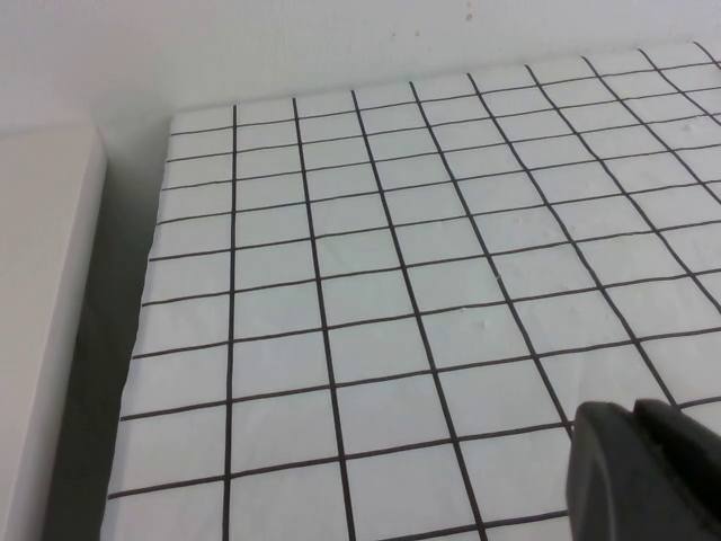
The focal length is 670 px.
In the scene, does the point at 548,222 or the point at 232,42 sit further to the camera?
the point at 232,42

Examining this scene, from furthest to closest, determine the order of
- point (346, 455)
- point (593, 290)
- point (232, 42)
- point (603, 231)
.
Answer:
point (232, 42) → point (603, 231) → point (593, 290) → point (346, 455)

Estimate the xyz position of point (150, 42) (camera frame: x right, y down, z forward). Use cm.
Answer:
(-16.0, -17.5, 51.6)

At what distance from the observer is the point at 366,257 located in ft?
1.287

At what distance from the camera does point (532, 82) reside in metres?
0.540

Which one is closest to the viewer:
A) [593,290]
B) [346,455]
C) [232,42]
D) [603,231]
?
[346,455]

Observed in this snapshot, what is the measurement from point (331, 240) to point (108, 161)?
0.886 feet

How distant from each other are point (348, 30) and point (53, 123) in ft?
0.813

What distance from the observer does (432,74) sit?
1.854 ft

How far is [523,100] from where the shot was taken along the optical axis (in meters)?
0.519

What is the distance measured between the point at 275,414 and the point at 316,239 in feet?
0.435

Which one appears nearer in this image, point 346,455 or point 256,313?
point 346,455

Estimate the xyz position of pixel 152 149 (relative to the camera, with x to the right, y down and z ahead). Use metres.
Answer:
(-0.177, -0.105, 0.573)

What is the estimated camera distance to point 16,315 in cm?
38.2

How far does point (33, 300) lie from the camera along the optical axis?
1.280 ft

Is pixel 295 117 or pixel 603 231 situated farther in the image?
pixel 295 117

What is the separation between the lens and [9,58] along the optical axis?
50.7 cm

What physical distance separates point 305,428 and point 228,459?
0.036 metres

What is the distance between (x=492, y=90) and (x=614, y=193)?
16.1cm

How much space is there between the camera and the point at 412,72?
56.2cm

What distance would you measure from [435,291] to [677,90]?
28.5 cm

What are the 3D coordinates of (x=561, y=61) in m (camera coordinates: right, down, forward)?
(0.165, -0.175, 0.562)

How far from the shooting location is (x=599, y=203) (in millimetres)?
411
